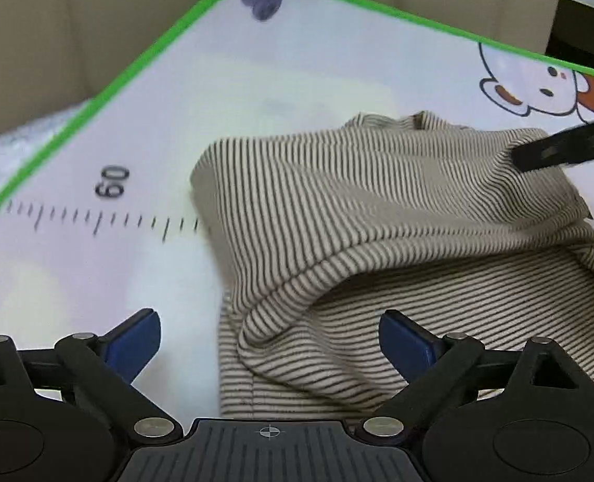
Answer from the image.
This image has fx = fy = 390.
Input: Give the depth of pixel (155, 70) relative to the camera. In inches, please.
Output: 10.9 inches.
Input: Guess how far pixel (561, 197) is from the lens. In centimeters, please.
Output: About 21.0 centimeters.
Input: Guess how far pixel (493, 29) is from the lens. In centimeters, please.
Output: I'd say 41.9 centimeters.
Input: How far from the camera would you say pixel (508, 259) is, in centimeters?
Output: I'd estimate 19.9 centimeters.
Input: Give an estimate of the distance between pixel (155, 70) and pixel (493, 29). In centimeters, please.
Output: Just about 43.7 centimeters.
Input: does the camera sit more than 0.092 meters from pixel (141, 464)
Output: no
